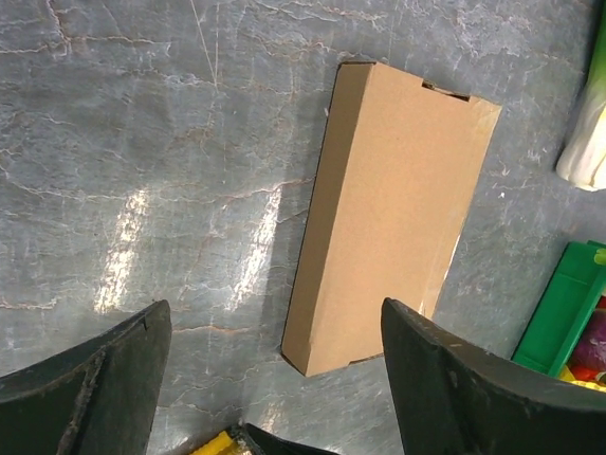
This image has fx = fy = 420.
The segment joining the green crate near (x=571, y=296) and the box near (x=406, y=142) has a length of 442 millimetres.
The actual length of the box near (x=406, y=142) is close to 197 millimetres.
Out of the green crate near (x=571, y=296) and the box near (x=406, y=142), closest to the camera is the box.
